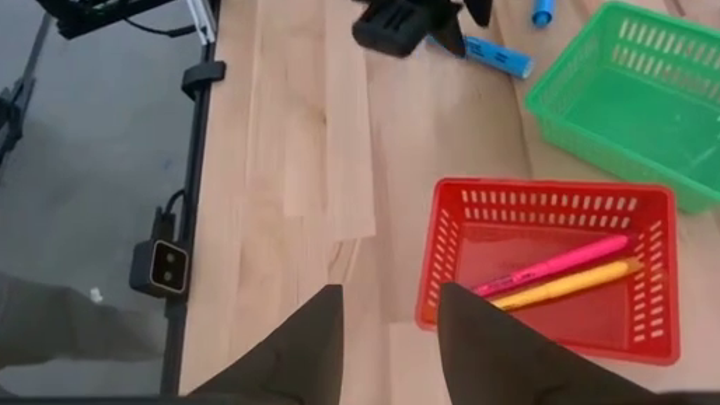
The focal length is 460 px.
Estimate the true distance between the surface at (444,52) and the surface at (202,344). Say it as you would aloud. Thirty-seven centimetres
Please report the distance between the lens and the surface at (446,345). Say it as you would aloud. Ten centimetres
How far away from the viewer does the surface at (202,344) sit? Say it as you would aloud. Forty-one centimetres
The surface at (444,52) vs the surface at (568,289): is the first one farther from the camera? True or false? True
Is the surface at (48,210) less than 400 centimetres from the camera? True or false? True
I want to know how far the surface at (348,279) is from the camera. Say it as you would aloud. Thirty-nine centimetres
